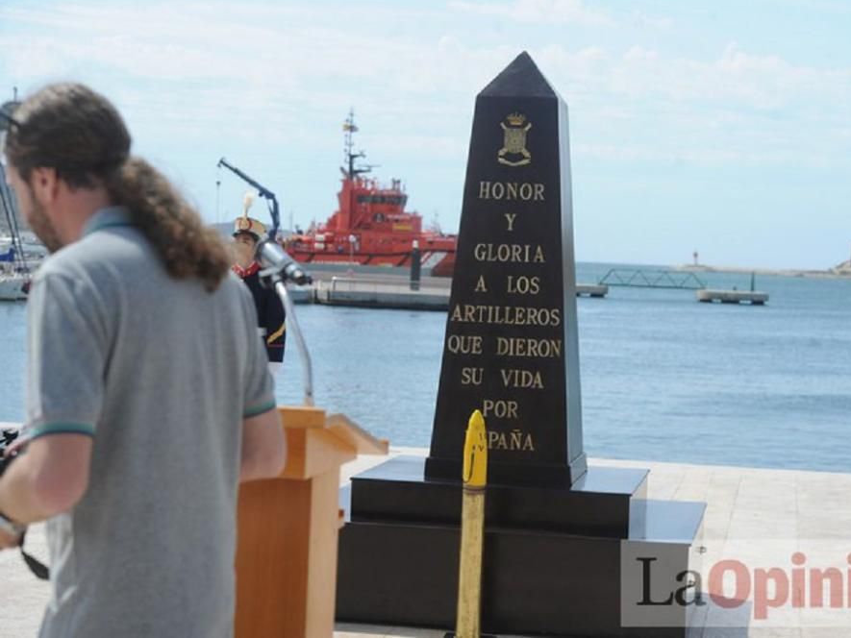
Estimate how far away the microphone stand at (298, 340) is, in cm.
349.4
